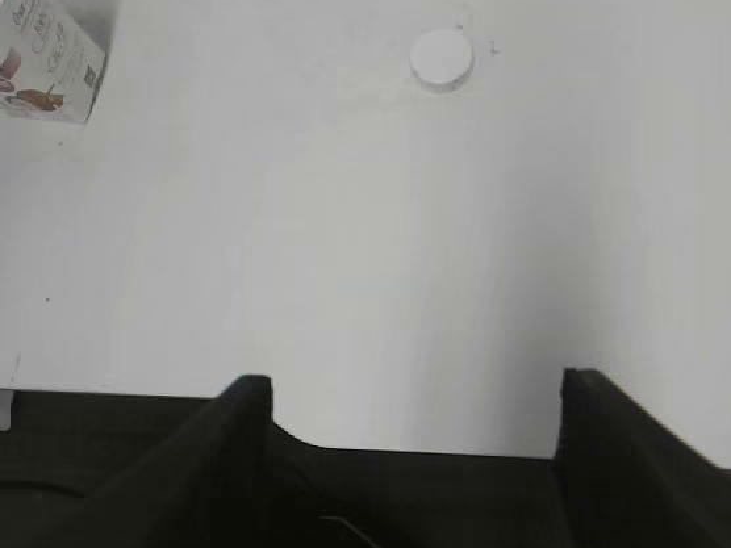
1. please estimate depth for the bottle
Approx. 36.9 cm
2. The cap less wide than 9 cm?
Yes
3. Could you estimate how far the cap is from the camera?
Approx. 41.3 cm
